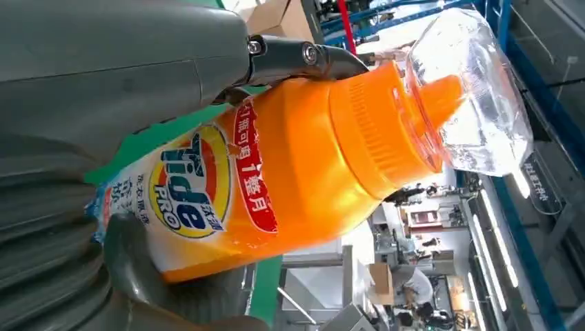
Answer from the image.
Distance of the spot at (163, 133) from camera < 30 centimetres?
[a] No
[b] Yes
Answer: a
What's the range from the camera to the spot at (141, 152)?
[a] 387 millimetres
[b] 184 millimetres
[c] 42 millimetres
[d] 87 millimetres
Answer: a
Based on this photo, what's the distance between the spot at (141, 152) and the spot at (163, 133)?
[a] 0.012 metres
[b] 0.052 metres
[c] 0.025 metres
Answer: b
